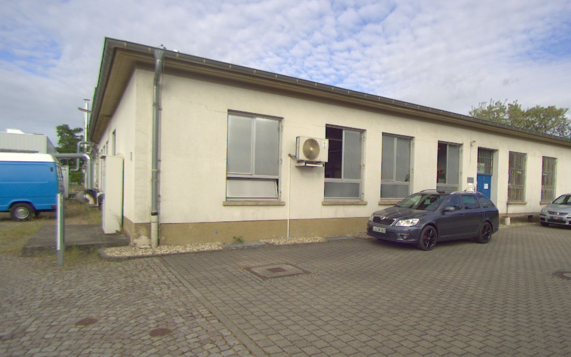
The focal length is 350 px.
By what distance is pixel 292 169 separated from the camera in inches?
394

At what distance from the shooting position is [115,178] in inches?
391

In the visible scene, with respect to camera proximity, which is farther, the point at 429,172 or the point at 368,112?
the point at 429,172

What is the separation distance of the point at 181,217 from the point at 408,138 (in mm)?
8339

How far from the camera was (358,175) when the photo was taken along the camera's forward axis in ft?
37.6

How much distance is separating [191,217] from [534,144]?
17.0 m

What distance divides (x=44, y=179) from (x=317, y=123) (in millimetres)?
10657

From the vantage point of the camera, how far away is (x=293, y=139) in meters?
10.0

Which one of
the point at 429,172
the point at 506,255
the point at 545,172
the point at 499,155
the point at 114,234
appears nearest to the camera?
the point at 506,255

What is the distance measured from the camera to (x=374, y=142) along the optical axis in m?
11.6

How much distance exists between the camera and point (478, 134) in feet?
47.6

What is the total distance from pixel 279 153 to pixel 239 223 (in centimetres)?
216

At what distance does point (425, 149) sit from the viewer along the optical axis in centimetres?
1284

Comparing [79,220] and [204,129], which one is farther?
[79,220]

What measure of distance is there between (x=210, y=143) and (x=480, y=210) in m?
7.75

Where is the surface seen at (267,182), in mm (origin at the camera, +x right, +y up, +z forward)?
(-497, -119, 9916)

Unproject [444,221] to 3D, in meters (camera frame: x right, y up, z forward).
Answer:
(4.21, -1.09, 9.03)

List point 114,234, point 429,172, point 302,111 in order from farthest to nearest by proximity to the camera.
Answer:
1. point 429,172
2. point 302,111
3. point 114,234

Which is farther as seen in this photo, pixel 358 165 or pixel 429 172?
pixel 429 172

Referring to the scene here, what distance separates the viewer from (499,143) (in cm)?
1537

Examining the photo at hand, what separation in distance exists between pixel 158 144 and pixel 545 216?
50.4 feet

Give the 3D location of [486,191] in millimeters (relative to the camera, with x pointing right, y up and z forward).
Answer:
(9134, -581, 15434)

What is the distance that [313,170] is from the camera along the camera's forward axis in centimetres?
1040
